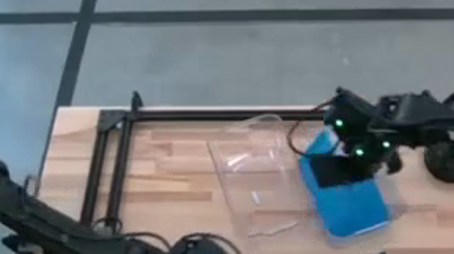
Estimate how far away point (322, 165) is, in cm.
85.4
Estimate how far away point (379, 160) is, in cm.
84.8
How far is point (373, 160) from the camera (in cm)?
84.5
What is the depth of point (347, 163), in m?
0.887
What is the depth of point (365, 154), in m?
0.848
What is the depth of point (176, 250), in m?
0.906
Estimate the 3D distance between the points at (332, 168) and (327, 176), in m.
0.020
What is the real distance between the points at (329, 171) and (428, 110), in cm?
20.0
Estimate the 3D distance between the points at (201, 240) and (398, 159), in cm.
38.9
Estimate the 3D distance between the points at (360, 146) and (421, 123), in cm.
14.5
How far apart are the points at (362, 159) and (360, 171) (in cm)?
2.9
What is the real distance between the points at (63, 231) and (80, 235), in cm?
2.4
